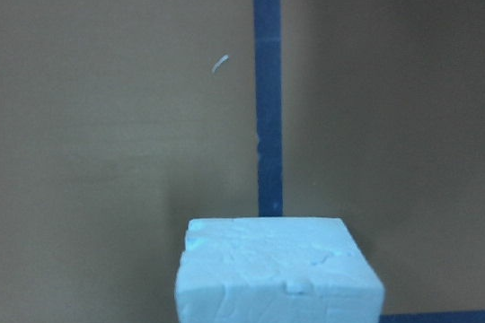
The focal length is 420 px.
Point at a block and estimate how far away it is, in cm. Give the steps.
Pixel: (278, 296)
Edge pixels: (177, 305), (381, 305)
Size in pixels = 381 - 177 = 204 px
Actual size ≈ 5.8 cm
Distance = focal length × actual size / size in pixels = 420 × 5.8 / 204 = 11.9 cm
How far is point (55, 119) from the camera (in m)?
0.160
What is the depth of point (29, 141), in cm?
16.2
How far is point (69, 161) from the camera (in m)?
0.164
